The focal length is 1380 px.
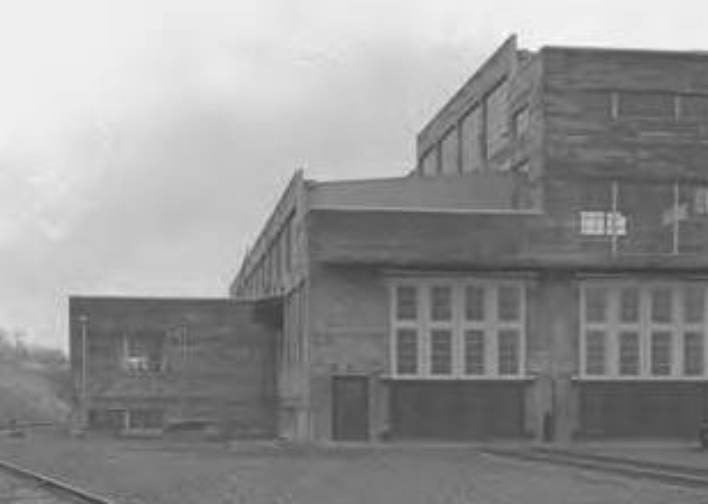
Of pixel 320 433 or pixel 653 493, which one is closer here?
pixel 653 493

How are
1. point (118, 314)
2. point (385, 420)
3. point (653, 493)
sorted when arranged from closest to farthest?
point (653, 493) → point (385, 420) → point (118, 314)

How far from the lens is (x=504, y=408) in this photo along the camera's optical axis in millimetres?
40602

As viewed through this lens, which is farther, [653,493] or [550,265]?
[550,265]

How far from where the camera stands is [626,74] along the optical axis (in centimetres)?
4143

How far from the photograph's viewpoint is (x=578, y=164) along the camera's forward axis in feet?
135

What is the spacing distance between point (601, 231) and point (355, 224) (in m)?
7.33

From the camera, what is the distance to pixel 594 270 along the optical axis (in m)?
40.8

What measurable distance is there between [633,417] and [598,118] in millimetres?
9008

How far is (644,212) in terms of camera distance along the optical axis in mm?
41149

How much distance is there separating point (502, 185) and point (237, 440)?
12.4 m

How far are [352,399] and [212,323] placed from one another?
16311mm

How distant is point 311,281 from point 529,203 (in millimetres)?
7083

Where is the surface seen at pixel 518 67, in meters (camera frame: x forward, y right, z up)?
(44.53, 5.28, 5.90)

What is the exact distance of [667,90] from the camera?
41.3 metres

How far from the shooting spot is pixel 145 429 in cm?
5488

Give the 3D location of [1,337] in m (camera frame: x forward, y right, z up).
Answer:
(43.36, -10.64, -2.62)

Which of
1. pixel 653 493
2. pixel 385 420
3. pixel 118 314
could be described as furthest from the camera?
pixel 118 314

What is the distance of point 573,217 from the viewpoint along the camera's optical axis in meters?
40.8

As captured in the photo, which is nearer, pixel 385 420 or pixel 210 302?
pixel 385 420

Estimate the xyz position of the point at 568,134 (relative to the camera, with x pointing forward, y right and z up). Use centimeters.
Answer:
(4106, 639, 350)

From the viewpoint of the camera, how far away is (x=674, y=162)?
41306mm

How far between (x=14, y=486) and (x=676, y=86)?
82.1ft
